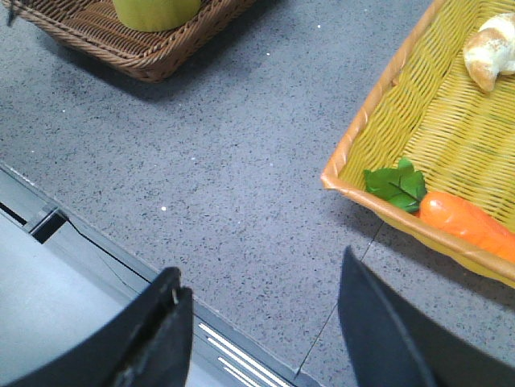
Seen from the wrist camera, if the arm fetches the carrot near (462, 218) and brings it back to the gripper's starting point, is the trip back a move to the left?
yes
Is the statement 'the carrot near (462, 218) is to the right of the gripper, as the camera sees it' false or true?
true
